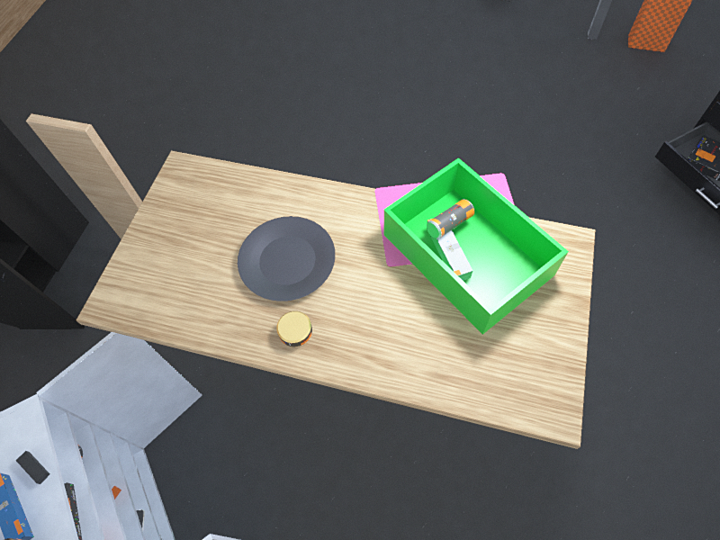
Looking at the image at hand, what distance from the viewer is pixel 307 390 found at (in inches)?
87.40

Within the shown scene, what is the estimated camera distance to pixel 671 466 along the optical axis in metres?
2.017

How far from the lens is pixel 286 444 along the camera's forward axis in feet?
6.948

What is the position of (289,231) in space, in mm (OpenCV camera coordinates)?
(-195, -106, 1483)

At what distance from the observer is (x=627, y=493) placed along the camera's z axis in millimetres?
1978

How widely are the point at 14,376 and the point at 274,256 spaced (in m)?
1.595

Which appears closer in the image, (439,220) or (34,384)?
(439,220)

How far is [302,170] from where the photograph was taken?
2.788 metres

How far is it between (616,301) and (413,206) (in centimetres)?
137.6

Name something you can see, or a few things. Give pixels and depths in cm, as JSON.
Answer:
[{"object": "box", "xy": [453, 255], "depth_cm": 138.0}, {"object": "can", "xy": [294, 328], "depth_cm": 131.1}, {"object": "plate", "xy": [286, 258], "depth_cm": 144.5}]

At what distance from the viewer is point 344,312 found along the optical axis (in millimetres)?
1365

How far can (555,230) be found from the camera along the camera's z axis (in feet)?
4.778

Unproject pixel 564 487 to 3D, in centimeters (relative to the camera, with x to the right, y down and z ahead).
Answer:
(76.3, 81.0, 199.8)

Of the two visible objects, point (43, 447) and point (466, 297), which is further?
point (43, 447)

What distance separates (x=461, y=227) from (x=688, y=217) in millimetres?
1681

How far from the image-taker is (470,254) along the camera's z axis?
1426mm

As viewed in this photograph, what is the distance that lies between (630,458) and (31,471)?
1994 mm

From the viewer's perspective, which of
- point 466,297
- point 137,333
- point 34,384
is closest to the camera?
point 466,297
